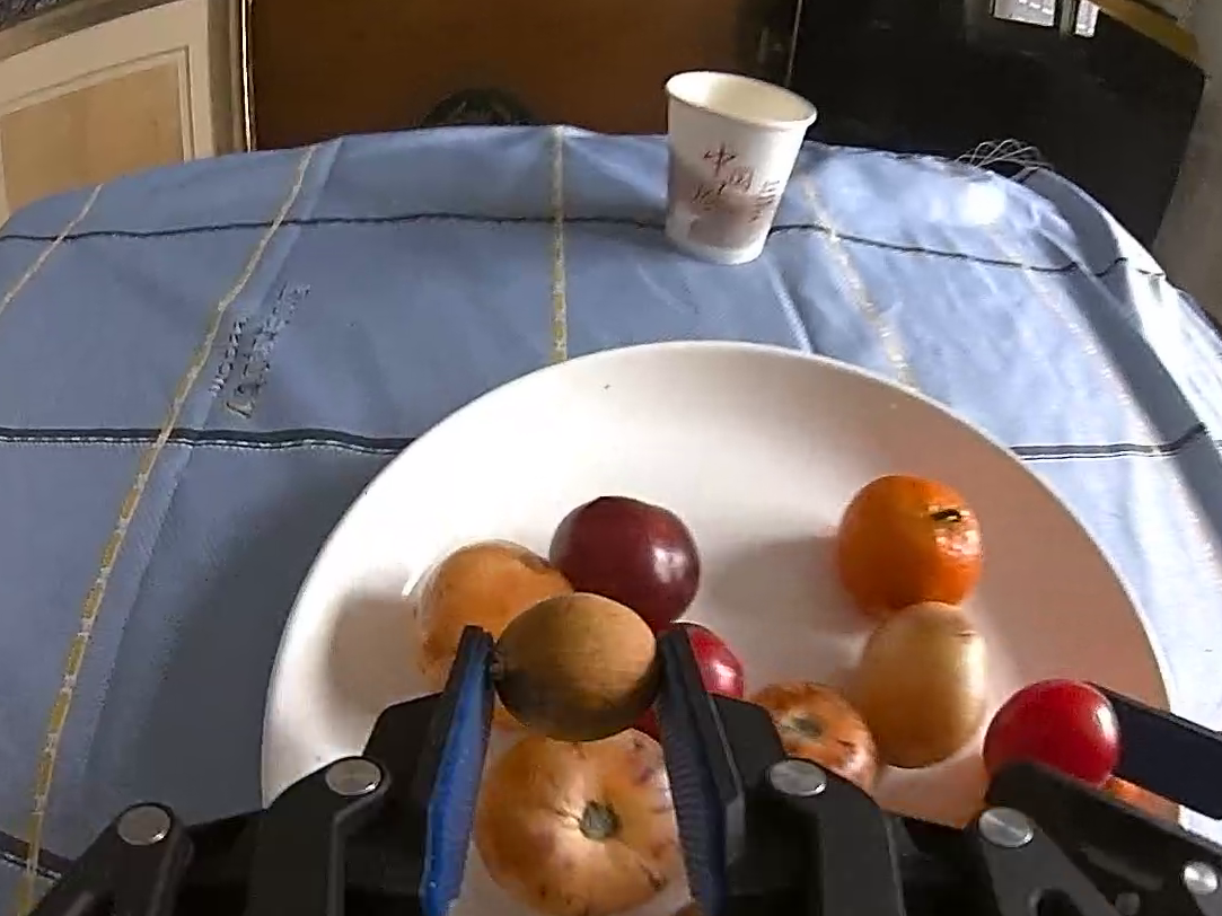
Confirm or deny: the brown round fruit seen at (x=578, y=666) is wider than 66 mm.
No
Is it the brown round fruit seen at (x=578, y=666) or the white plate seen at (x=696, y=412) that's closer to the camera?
The brown round fruit
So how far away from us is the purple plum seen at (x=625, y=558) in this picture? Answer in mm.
169 mm
